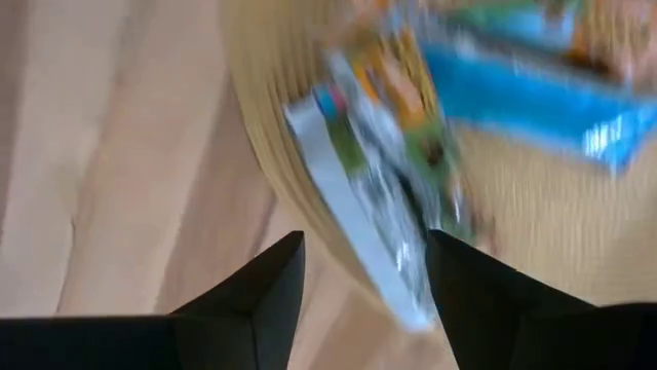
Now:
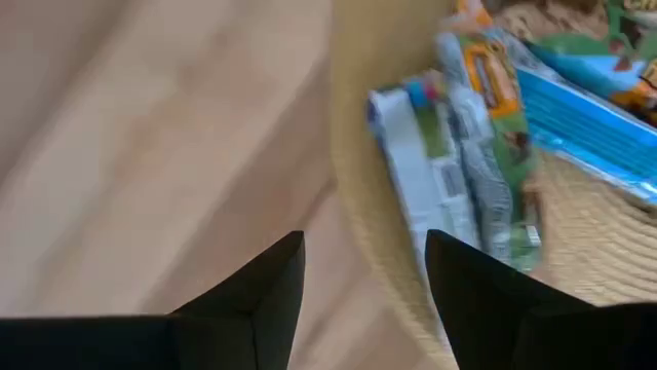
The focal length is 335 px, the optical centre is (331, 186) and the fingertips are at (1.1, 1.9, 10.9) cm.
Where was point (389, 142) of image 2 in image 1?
[309, 162]
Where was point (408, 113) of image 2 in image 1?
[320, 127]
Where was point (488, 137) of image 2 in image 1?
[400, 144]
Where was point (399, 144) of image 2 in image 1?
[320, 161]
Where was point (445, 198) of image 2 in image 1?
[372, 209]
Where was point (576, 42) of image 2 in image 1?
[496, 4]
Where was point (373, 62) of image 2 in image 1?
[277, 68]
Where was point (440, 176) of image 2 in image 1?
[363, 190]
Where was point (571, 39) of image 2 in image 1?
[491, 1]
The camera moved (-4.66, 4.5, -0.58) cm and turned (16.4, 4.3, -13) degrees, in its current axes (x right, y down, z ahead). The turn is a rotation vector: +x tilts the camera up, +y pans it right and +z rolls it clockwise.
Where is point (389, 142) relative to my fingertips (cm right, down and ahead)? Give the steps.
Same point in image 1: (309, 162)
Lens distortion: small
Without the rotation = (309, 162) rotated by (-16.4, -4.3, 13) degrees = (278, 251)
Shift in x = 278 - 389 = -111 px
Pixels from centre = 278 - 331 = -53 px
Depth = (focal length * move right - pixels from centre * move ahead) / shift = (335 * (-4.66) - (-53) * (-0.58)) / (-111) = (-1561.1 - 30.74) / (-111) = -1591.84 / (-111) = 14.3 cm
Right of the camera = (x - centre x) * depth / focal length = (389 - 331) * 14.3 / 335 = 2.5 cm
Down from the camera = (y - centre y) * depth / focal length = (142 - 186) * 14.3 / 335 = -1.9 cm
From the fingertips = (right, down, depth) - fingertips = (2.5, -1.9, 14.3) - (1.1, 1.9, 10.9) = (1.4, -3.8, 3.4) cm
Would closing now pinch that exact spot? no
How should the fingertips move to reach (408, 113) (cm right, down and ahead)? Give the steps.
Same point in image 1: (320, 127)
Lens distortion: small
Without the rotation = (320, 127) rotated by (-16.4, -4.3, 13) degrees = (298, 219)
Shift in x = 298 - 408 = -110 px
Pixels from centre = 298 - 331 = -33 px
Depth = (focal length * move right - pixels from centre * move ahead) / shift = (335 * (-4.66) - (-33) * (-0.58)) / (-110) = (-1561.1 - 19.14) / (-110) = -1580.24 / (-110) = 14.4 cm
Right of the camera = (x - centre x) * depth / focal length = (408 - 331) * 14.4 / 335 = 3.3 cm
Down from the camera = (y - centre y) * depth / focal length = (113 - 186) * 14.4 / 335 = -3.1 cm
From the fingertips = (right, down, depth) - fingertips = (3.3, -3.1, 14.4) - (1.1, 1.9, 10.9) = (2.2, -5.0, 3.5) cm
Would closing now pinch that exact spot? no
